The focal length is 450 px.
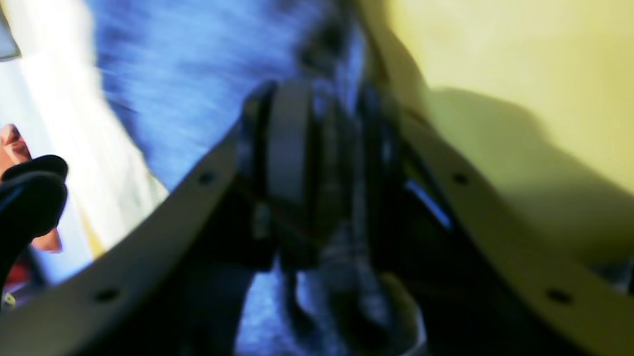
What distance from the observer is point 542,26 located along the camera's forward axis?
0.10 m

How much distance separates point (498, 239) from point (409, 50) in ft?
0.24

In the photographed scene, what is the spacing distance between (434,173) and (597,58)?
47 millimetres

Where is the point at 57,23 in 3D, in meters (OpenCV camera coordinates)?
(-0.248, -0.150, 0.447)

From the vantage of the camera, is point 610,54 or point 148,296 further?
point 610,54

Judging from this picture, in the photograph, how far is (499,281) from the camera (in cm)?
6.2

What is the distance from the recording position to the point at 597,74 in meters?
0.09

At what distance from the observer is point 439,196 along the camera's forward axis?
0.259ft

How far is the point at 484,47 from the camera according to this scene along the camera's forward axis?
4.33 inches

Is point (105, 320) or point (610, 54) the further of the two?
point (610, 54)

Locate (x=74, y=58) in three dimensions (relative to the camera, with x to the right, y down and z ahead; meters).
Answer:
(-0.225, -0.114, 0.438)

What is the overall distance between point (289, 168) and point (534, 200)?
67mm

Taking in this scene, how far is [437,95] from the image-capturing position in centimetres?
12.5

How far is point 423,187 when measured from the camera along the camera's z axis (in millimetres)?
85

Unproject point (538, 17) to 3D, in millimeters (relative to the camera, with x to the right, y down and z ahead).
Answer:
(51, -37, 98)

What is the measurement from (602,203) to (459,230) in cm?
5.3

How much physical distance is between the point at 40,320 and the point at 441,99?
103 mm

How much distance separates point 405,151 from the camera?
0.09 m

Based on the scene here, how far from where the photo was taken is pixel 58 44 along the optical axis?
470 mm

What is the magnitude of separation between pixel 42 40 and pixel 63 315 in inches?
21.81
